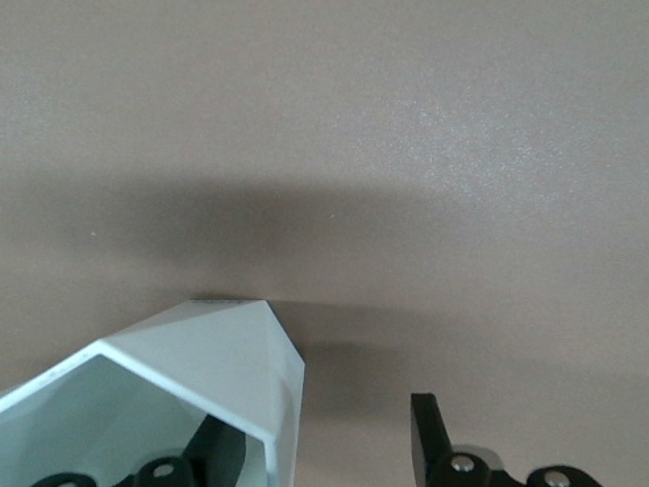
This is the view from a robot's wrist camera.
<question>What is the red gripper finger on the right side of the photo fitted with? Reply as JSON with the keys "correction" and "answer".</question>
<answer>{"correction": "The finger on the right is black, not red.", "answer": "round metal screws or bolts"}</answer>
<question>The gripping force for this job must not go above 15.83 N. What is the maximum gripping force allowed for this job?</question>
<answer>The maximum gripping force allowed is 15.83 N.</answer>
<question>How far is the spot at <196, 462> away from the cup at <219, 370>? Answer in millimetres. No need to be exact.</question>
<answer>25 millimetres</answer>
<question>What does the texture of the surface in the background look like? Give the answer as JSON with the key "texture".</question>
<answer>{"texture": "fine and speckled, with a slight sparkle where the light hits it"}</answer>
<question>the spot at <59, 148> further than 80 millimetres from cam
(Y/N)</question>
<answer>Y</answer>
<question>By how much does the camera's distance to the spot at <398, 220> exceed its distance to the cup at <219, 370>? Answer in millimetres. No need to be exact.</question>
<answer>59 millimetres</answer>
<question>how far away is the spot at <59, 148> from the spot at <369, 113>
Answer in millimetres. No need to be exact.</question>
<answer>123 millimetres</answer>
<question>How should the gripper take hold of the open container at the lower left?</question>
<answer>Close gently on its wall near the rim, and lift it slowly so that it doesn't slip or tip.</answer>
